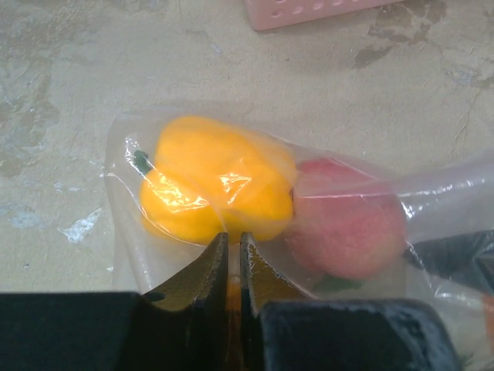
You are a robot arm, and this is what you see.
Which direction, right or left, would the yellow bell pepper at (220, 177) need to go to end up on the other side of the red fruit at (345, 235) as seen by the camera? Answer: Right
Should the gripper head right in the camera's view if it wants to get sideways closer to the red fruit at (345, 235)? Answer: Yes
